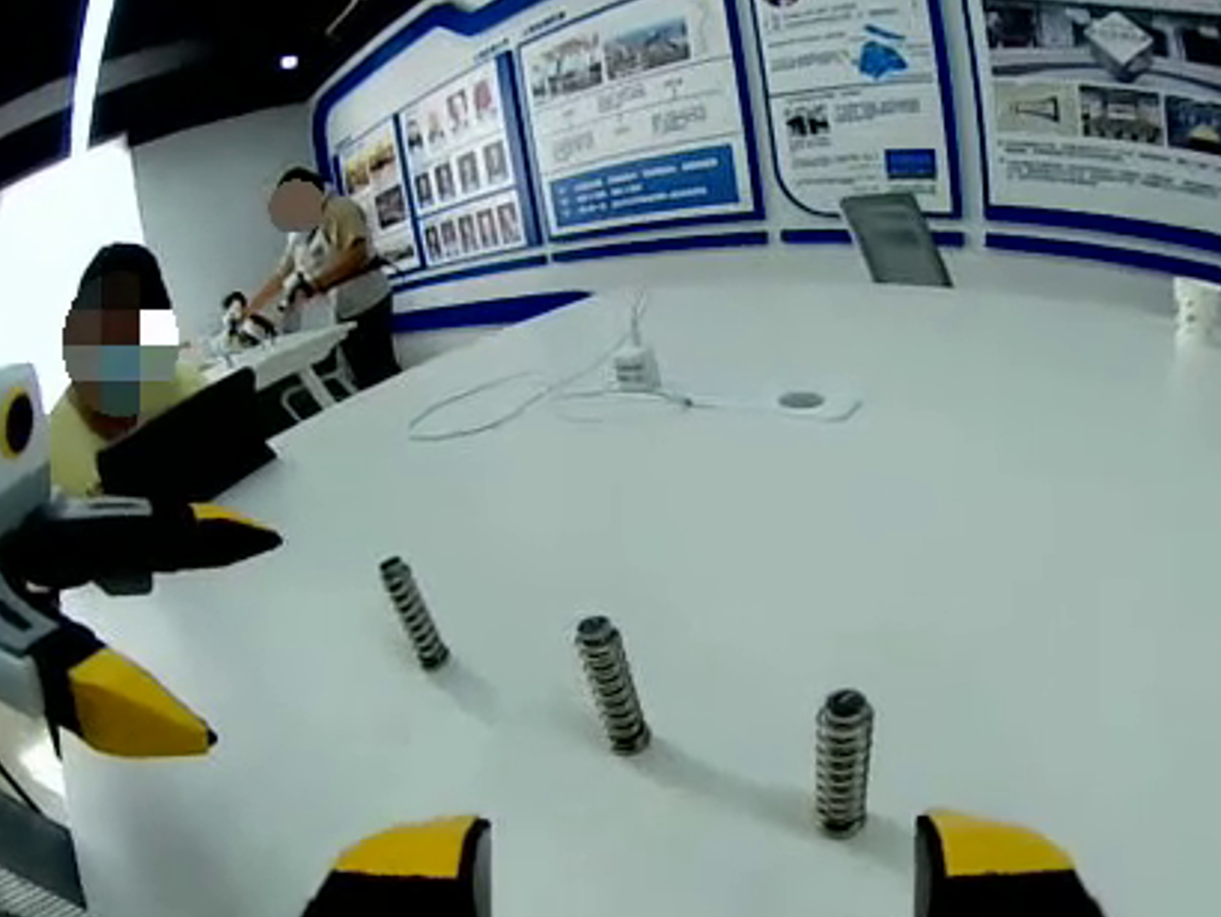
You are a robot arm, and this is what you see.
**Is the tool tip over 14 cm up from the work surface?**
no

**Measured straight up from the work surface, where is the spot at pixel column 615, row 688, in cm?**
3.3

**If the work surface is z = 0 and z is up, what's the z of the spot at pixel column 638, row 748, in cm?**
0.0

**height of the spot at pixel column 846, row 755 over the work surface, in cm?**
4.0

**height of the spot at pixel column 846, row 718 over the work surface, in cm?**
5.6

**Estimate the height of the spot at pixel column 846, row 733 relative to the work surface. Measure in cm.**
5.0

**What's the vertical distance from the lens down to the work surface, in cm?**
18.2

